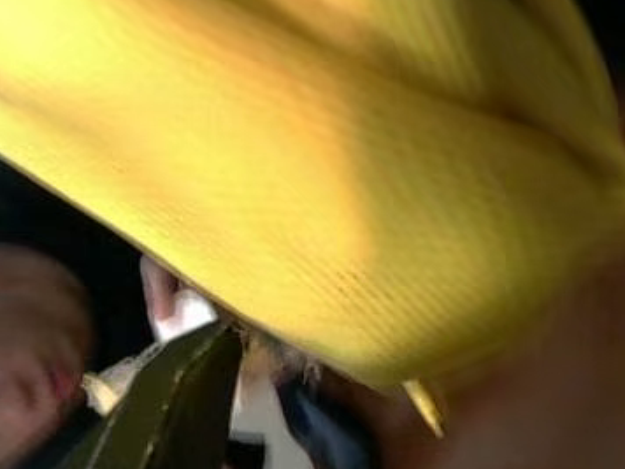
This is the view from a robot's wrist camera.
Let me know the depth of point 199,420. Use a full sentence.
Point 199,420 has a depth from the camera of 91 millimeters.

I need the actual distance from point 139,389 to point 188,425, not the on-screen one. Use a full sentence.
Point 139,389 and point 188,425 sit about 8 millimeters from each other.

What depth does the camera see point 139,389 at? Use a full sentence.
Along the camera's viewing axis, point 139,389 is 90 millimeters out.

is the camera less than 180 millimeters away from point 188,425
yes

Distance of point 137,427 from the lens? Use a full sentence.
Point 137,427 sits 82 millimeters from the camera.

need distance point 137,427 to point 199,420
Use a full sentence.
The Euclidean distance from point 137,427 to point 199,420 measures 11 millimeters.

